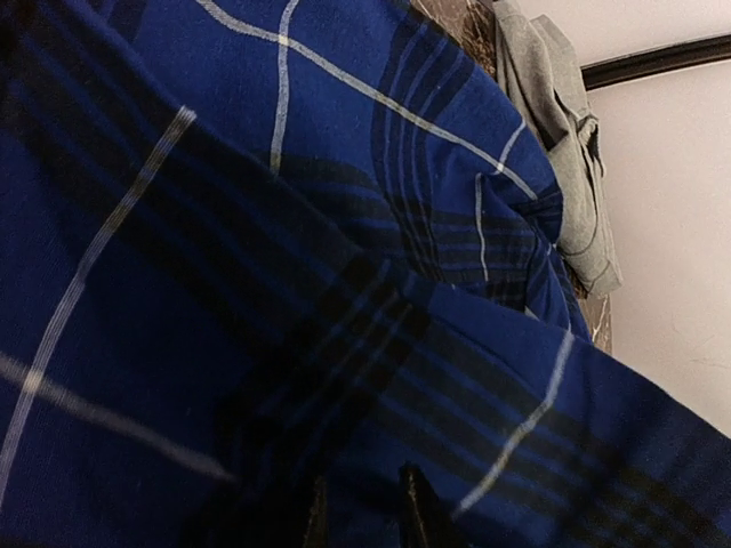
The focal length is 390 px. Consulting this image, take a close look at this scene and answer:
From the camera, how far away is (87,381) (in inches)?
2.32

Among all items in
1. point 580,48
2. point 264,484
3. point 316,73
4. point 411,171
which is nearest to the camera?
point 264,484

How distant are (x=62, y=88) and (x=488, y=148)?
0.564ft

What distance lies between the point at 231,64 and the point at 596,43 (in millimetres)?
541

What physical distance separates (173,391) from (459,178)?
150mm

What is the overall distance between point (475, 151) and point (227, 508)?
0.563 ft

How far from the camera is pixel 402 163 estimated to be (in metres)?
0.142

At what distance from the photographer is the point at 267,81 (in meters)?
0.094

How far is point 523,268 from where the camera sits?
20.3 centimetres

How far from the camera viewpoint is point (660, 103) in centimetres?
42.4

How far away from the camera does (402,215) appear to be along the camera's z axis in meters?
0.139

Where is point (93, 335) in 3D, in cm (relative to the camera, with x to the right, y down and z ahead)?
(-4.8, 1.1, 6.1)

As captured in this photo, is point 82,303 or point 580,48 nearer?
point 82,303

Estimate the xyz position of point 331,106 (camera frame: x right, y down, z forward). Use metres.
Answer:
(-0.007, -0.051, 0.112)

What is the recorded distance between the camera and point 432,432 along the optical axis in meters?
0.101

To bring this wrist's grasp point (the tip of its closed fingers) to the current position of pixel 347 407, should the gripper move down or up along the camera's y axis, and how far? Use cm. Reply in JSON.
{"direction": "up", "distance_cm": 2.0}

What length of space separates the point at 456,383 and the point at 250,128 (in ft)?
0.287

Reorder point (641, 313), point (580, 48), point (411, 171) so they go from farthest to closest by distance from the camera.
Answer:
point (641, 313) → point (580, 48) → point (411, 171)

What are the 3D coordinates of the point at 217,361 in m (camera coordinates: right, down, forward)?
(-0.030, 0.019, 0.080)

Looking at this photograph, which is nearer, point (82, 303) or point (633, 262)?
point (82, 303)

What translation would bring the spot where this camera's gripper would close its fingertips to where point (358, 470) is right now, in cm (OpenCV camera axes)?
(-0.2, -0.2, 0.3)

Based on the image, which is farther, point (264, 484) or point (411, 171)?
point (411, 171)

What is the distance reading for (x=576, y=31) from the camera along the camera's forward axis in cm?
36.5

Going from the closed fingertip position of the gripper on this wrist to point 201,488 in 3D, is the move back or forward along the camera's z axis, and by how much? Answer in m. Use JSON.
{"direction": "back", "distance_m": 0.019}

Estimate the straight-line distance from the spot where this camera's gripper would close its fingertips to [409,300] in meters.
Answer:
0.051

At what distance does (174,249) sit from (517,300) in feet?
0.599

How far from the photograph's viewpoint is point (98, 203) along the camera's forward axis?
61mm
